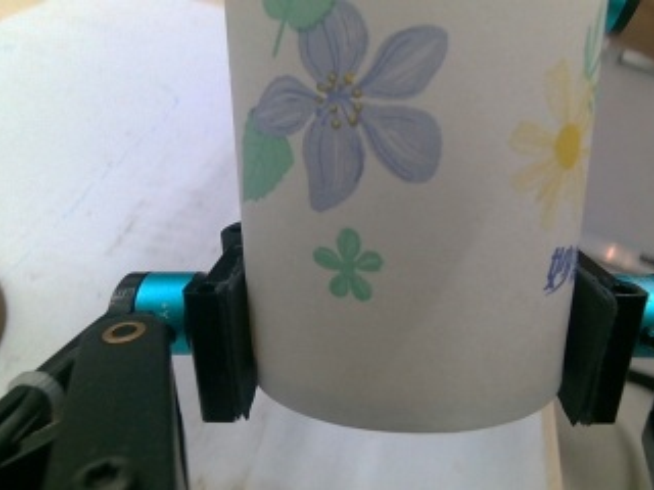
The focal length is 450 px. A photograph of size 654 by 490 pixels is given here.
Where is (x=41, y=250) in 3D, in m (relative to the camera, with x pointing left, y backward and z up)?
(0.163, -0.263, -0.003)

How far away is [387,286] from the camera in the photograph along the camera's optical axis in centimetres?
6.8

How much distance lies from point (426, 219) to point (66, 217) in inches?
10.95

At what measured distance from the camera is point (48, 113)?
1.139 feet

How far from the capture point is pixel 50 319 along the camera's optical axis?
9.23 inches

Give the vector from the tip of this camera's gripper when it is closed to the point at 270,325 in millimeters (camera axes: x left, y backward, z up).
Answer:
(26, 34, -7)

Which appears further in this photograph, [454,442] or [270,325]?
[454,442]

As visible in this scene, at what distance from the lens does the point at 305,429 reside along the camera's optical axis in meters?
0.213

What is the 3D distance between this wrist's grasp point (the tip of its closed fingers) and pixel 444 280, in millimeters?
46

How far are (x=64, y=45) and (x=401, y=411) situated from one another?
0.473 metres

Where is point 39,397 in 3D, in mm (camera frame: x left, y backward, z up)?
(41, -65, -22)

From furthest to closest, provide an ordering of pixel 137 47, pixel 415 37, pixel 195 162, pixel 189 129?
pixel 137 47, pixel 189 129, pixel 195 162, pixel 415 37

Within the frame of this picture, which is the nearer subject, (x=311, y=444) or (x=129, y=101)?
(x=311, y=444)

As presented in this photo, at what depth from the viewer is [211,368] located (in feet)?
0.253

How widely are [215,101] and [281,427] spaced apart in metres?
0.288

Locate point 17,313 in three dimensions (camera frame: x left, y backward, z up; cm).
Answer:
(15.7, -23.5, -3.5)

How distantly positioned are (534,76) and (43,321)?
25.2 centimetres

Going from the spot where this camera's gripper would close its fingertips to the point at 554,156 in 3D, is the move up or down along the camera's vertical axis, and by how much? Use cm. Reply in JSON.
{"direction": "up", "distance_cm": 2.1}

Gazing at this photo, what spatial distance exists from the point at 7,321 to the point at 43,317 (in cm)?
1.6

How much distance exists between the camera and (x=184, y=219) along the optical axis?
294 mm

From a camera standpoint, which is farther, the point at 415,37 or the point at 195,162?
the point at 195,162

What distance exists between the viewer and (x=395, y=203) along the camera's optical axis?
64mm

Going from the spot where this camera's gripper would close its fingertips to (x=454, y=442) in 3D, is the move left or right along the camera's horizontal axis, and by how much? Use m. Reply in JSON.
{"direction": "right", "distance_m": 0.048}

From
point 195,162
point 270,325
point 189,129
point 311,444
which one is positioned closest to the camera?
point 270,325

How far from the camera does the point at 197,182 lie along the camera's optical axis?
31.8 centimetres

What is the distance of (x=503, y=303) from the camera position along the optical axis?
2.68 inches

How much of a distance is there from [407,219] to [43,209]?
0.942ft
